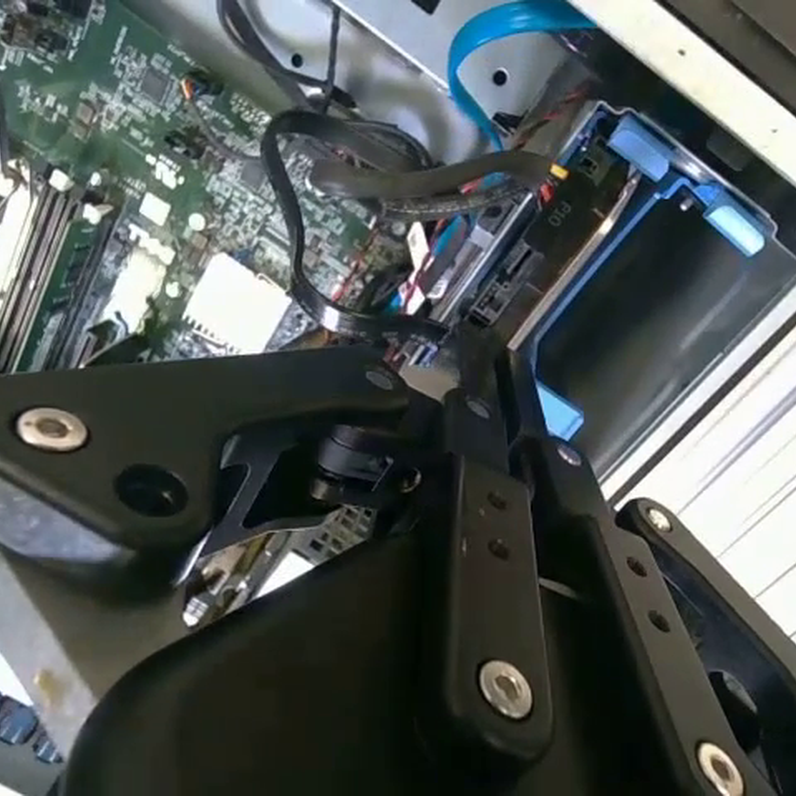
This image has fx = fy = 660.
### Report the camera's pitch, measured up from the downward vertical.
27 deg

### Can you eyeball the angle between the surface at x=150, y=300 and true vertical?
88 deg

